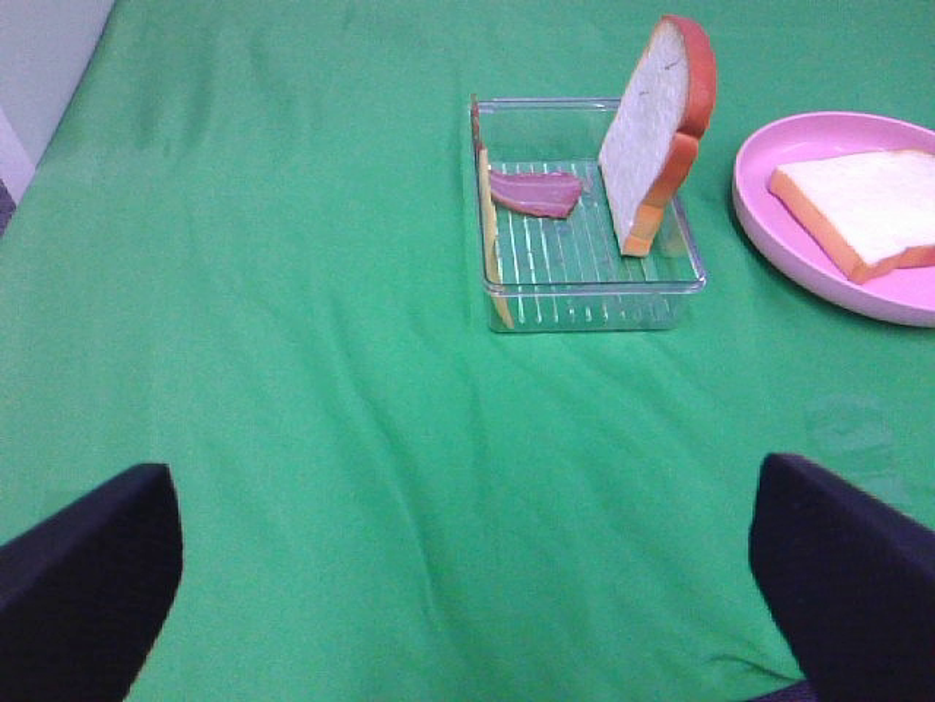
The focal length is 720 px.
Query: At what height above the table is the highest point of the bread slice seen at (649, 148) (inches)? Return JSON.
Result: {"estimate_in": 5.4}
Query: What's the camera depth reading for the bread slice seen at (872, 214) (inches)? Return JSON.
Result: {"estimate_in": 19.7}
